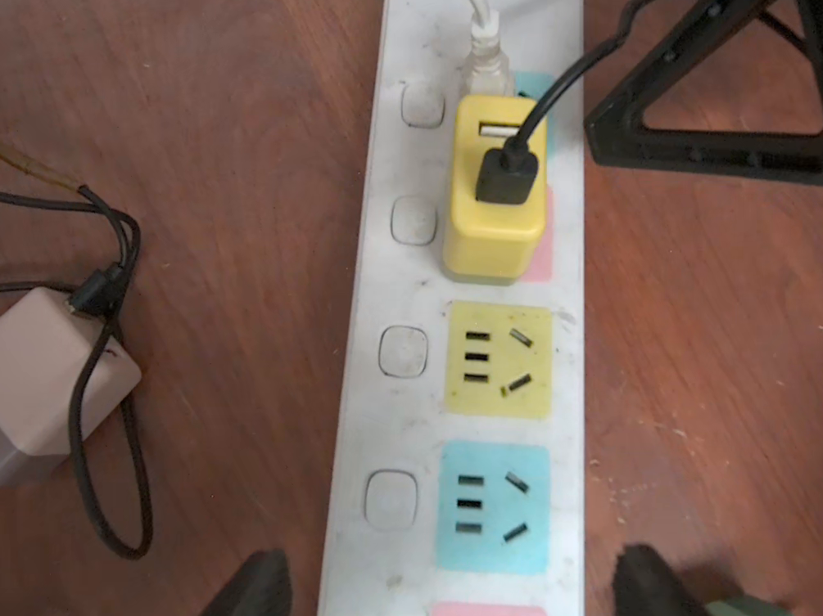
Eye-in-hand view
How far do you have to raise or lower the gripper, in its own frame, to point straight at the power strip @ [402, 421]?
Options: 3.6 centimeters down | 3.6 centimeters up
3.6 centimeters down
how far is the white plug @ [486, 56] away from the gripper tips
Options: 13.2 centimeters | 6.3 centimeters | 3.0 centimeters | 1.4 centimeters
13.2 centimeters
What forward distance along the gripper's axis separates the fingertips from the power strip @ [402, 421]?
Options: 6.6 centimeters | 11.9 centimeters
6.6 centimeters
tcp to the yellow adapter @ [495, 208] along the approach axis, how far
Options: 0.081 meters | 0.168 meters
0.081 meters
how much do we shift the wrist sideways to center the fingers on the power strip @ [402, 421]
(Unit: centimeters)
1.8 centimeters left.
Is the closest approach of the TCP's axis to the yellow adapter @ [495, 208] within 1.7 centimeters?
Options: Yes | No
No
